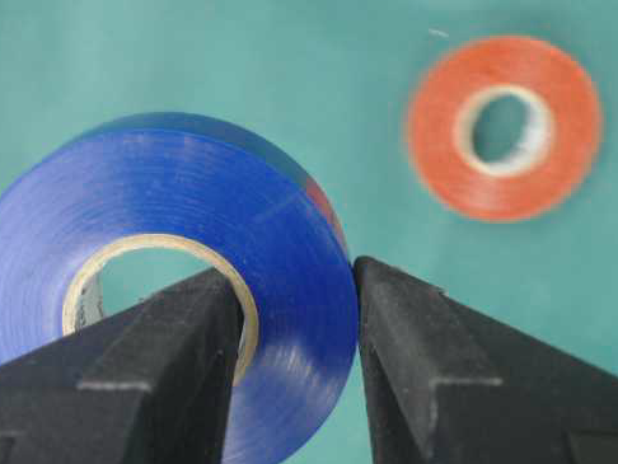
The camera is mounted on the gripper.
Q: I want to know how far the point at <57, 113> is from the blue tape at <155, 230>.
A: about 20.8 centimetres
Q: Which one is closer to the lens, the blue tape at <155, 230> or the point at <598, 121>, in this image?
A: the blue tape at <155, 230>
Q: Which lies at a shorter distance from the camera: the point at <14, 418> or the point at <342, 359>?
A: the point at <14, 418>
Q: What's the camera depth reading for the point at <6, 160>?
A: about 33.7 centimetres
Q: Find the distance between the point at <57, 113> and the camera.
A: about 33.3 centimetres
